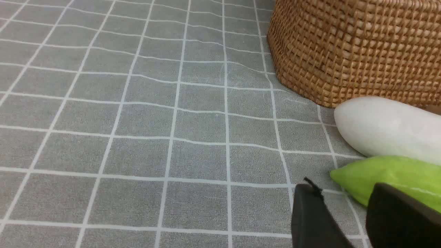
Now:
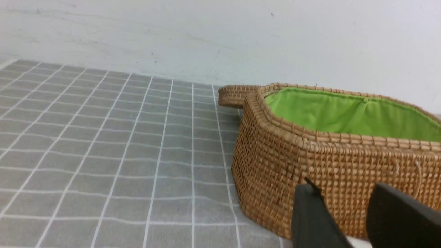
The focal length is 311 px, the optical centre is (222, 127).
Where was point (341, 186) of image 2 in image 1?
[399, 50]
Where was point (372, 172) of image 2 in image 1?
[439, 34]
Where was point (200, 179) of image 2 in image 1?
[232, 46]
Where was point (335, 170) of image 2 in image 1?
[397, 29]
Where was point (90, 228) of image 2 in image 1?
[119, 83]
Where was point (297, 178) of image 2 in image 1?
[349, 37]
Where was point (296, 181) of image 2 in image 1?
[347, 40]
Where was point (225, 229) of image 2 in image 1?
[260, 94]
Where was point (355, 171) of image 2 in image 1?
[419, 31]
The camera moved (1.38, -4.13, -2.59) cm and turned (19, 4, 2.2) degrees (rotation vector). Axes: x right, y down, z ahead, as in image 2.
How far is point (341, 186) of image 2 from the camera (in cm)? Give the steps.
Same point in image 1: (399, 50)
Lens distortion: small
With the camera's turn undone = (399, 50) rotated by (-19, -4, -2.2) degrees = (366, 150)
Disparity in y = 150 - 186 = -36 px
Pixels from centre = 150 - 127 = 23 px
Depth = (focal length · move down - pixels from centre · move ahead) / disparity = (311 · (-4.13) - 23 · (-2.59)) / (-36) = (-1284.43 - (-59.57)) / (-36) = -1224.86 / (-36) = 34.0 cm
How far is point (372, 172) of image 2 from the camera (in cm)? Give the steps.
Same point in image 1: (439, 34)
Lens distortion: small
With the camera's turn undone = (439, 34) rotated by (-19, -4, -2.2) degrees = (398, 134)
Disparity in y = 134 - 172 = -38 px
Pixels from centre = 134 - 127 = 7 px
Depth = (focal length · move down - pixels from centre · move ahead) / disparity = (311 · (-4.13) - 7 · (-2.59)) / (-38) = (-1284.43 - (-18.13)) / (-38) = -1266.3 / (-38) = 33.3 cm
